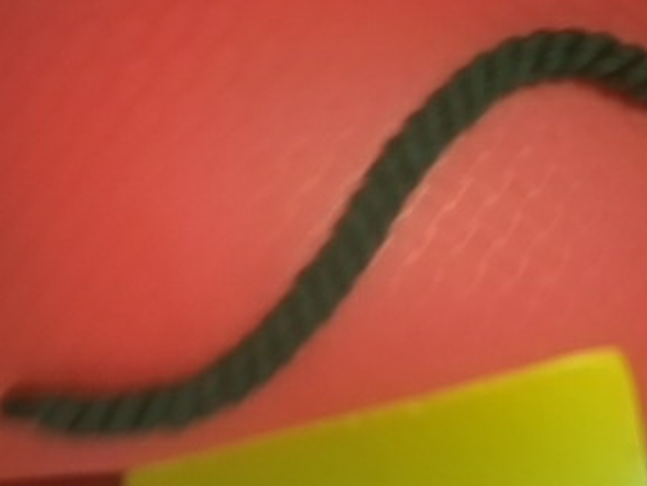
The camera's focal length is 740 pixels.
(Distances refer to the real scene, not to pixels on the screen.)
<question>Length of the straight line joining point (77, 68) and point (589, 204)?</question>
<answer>13.7 cm</answer>
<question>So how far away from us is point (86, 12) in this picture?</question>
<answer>19.6 cm</answer>
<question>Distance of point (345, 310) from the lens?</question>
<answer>19.2 cm</answer>
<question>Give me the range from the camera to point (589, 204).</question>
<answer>18.9 cm</answer>
